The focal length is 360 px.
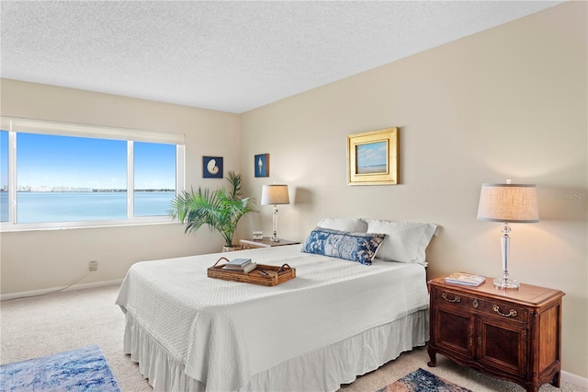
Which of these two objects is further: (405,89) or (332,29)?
(405,89)

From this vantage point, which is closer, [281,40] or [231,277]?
[231,277]

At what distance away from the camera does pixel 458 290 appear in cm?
246

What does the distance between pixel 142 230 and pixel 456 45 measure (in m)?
4.38

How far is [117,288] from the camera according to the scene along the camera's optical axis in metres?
4.66

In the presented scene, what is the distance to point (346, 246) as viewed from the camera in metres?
3.17

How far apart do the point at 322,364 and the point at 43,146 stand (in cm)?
438

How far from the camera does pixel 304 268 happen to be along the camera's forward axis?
2807mm

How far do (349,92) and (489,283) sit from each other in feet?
7.82

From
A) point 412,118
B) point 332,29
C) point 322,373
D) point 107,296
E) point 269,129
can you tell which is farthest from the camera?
point 269,129

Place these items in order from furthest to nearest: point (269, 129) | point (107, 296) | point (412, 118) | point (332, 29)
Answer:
point (269, 129) > point (107, 296) > point (412, 118) > point (332, 29)

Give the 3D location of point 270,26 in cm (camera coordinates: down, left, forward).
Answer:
(-129, 18, 276)

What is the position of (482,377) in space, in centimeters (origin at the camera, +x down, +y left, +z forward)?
(125, -130, 249)

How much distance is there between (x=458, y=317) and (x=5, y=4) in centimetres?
373

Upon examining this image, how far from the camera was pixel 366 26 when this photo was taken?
2754 millimetres

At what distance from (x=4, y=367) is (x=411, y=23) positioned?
386 centimetres

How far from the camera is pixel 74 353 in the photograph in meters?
2.80

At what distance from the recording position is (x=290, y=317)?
210 centimetres

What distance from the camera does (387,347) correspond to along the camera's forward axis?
2.62m

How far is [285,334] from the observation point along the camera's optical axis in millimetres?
2055

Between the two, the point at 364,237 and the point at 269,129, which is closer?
the point at 364,237

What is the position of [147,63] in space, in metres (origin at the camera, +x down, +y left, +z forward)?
(-1.29, 1.44, 3.56)

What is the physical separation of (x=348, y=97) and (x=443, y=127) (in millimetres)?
1210
